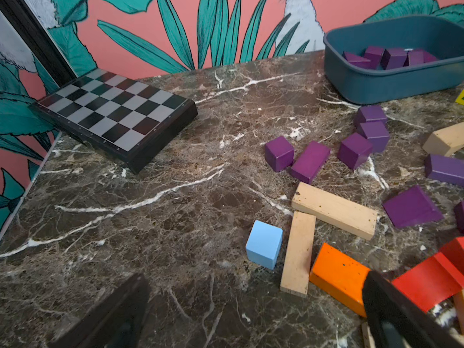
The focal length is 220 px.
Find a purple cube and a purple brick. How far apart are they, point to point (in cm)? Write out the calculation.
Purple cube: at (356, 148), depth ≈ 27.7 cm
Purple brick: at (306, 167), depth ≈ 28.3 cm
Gap in the image plane ≈ 6.6 cm
Depth gap = 28.3 − 27.7 = 0.6 cm
Total distance = √(gap in the image plane² + depth gap²) = √(6.6² + 0.6²) = 6.6 cm
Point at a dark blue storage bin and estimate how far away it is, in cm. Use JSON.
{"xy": [459, 46], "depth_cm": 39.3}
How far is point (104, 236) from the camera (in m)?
0.259
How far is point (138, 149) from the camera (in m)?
0.308
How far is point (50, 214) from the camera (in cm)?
28.4
